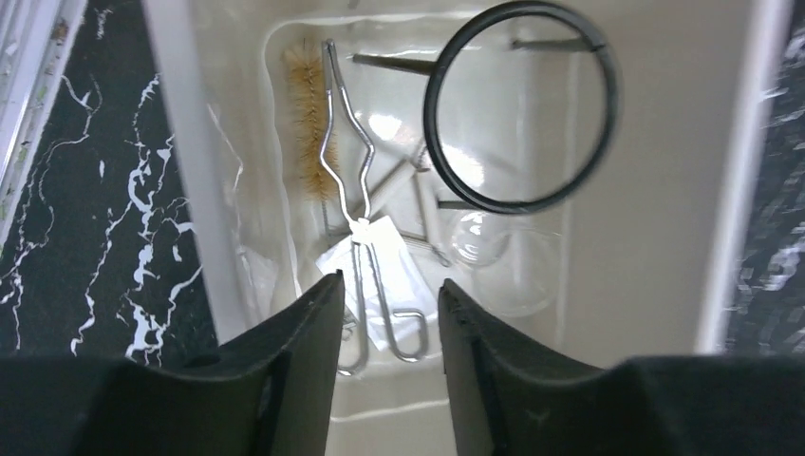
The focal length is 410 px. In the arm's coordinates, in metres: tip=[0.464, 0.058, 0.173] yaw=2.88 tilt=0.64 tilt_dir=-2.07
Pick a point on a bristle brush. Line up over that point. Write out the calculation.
Bristle brush: at (306, 124)
Going straight down, the gripper lands at: (357, 205)
Gap right in the image ≈ -0.032 m
Gap up in the image ≈ 0.054 m
Image right, in the arm's axes = (cos(yaw), sin(yaw)) = (cos(2.88), sin(2.88)) = (-0.966, 0.259)
Image up, in the arm's axes = (-sin(yaw), cos(yaw)) = (-0.259, -0.966)
Move = gap right * image right + gap up * image up = -0.032 * (-0.966, 0.259) + 0.054 * (-0.259, -0.966) = (0.017, -0.060) m
Target = tip + move = (0.464, 0.058) + (0.017, -0.060) = (0.481, -0.002) m
Length of the move = sqrt(0.017^2 + (-0.060)^2) = 0.062 m
Lined up to begin with (within 0.02 m)? 0.062 >= 0.02, so no
